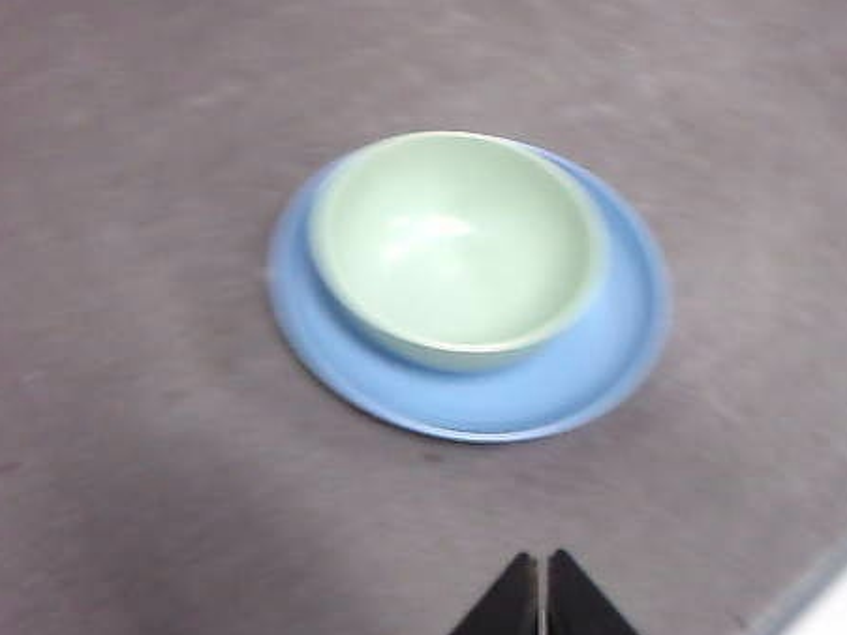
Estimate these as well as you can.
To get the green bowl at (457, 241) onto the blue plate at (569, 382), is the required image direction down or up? down
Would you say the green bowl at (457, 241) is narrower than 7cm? no
